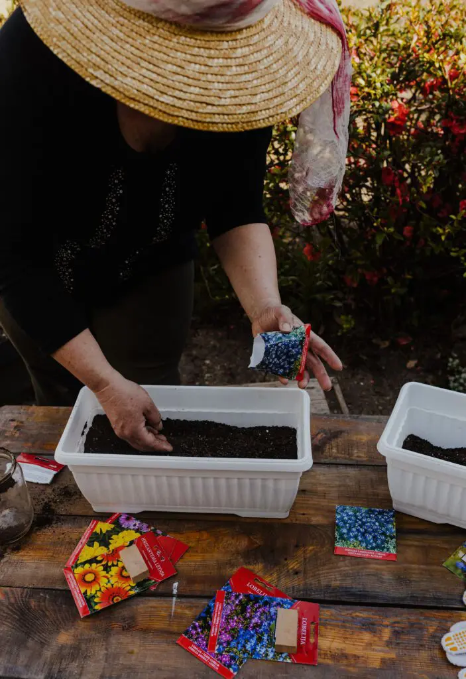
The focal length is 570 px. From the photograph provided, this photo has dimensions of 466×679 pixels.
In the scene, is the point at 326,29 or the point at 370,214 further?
the point at 370,214

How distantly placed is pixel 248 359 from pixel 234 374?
12 cm

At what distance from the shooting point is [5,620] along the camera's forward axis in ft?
3.62

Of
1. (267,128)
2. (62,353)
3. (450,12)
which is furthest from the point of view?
(450,12)

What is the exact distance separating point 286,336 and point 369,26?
5.92 ft

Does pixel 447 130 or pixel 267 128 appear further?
pixel 447 130

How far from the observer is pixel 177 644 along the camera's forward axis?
105 centimetres

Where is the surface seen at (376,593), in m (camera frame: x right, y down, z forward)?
(0.29, 0.51, 1.13)

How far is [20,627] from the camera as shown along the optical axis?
1090 mm

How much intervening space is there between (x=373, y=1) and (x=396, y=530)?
5153mm

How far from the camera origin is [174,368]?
6.76 ft

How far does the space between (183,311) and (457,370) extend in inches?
58.7

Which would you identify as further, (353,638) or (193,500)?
(193,500)

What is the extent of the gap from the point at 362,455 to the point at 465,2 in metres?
2.10

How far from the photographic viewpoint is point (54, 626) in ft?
3.58

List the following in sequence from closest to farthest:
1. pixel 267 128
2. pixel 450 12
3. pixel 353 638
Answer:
pixel 353 638 < pixel 267 128 < pixel 450 12

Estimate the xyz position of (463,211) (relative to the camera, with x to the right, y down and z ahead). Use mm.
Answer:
(932, -515, 2305)

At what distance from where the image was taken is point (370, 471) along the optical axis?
4.67ft

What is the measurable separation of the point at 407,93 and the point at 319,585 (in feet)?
7.29

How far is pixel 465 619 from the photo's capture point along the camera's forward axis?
1081 mm

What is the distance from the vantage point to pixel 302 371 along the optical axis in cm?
136

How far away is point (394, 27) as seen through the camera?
2.46 meters

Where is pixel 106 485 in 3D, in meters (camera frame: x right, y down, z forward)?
(-0.28, 0.32, 1.26)
